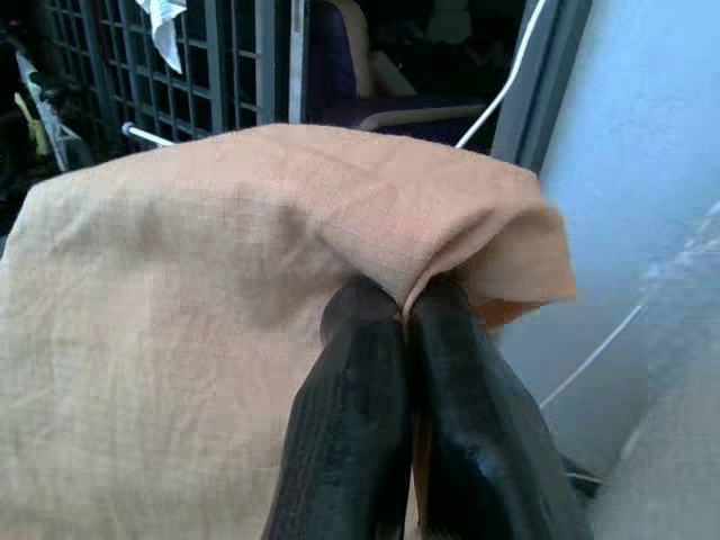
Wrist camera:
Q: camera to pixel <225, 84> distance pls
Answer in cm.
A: Approx. 125 centimeters
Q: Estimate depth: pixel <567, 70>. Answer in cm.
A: Approx. 70 centimeters
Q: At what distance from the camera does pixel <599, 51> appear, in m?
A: Approx. 0.69 meters
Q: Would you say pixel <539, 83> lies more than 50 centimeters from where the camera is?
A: Yes
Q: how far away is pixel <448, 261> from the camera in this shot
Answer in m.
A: Approx. 0.08 meters
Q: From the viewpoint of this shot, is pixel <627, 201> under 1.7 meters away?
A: Yes
